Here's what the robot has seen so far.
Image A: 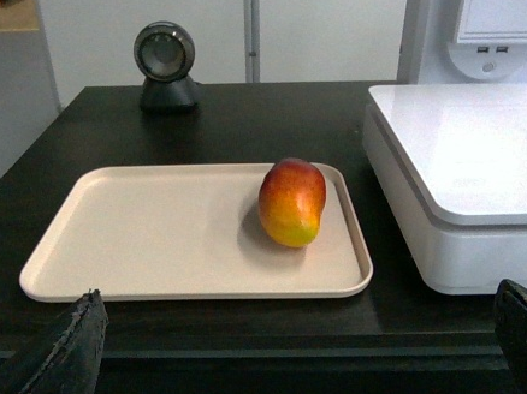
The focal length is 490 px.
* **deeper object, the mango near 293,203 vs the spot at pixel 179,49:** The spot at pixel 179,49.
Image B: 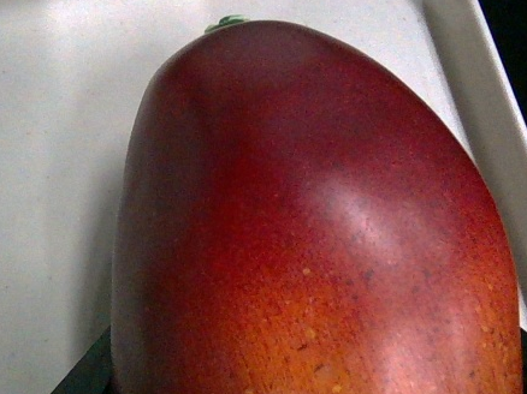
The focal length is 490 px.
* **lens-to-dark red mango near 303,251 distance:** 0.059 m.
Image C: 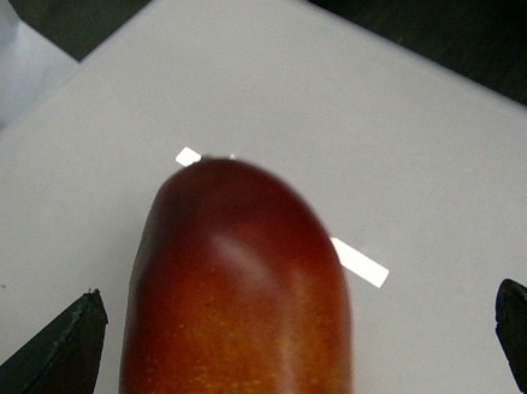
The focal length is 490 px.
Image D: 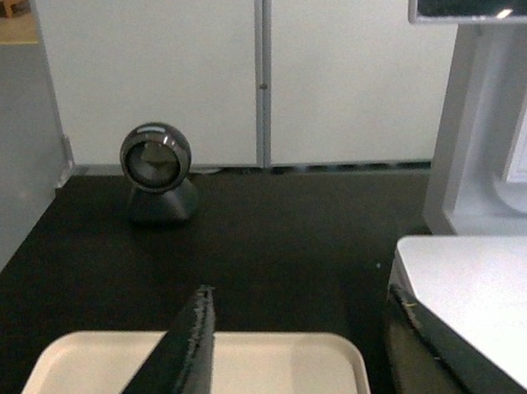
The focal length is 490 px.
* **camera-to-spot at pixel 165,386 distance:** 0.072 m.
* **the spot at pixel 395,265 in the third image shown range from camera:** 0.191 m.
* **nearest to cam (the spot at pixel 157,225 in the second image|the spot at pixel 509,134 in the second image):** The spot at pixel 157,225 in the second image.
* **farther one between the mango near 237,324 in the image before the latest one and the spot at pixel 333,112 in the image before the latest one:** The spot at pixel 333,112 in the image before the latest one.
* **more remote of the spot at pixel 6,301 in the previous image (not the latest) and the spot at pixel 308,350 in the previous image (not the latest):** The spot at pixel 6,301 in the previous image (not the latest).
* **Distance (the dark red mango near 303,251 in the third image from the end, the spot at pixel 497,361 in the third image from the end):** 0.027 m.
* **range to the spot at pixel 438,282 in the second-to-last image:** 0.187 m.
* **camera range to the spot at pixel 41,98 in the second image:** 0.119 m.
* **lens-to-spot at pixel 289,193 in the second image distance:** 0.061 m.
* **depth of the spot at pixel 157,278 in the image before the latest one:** 0.121 m.
